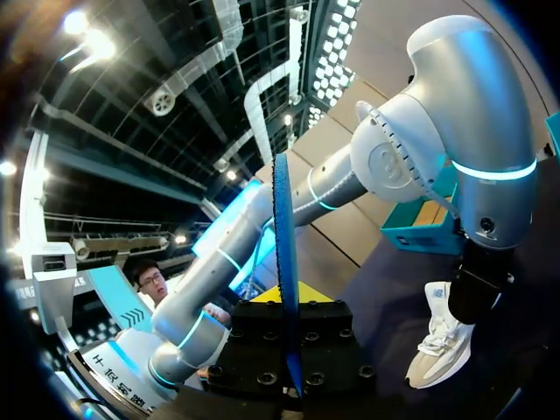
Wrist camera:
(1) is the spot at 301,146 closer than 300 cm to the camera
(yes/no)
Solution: Yes.
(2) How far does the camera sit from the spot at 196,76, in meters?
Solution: 2.450 m.
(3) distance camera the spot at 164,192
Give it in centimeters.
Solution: 493.8 cm.
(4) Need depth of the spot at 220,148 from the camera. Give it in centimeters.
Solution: 596.2 cm.
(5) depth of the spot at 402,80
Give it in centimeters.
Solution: 110.8 cm.
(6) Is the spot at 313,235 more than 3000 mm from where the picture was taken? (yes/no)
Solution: No.
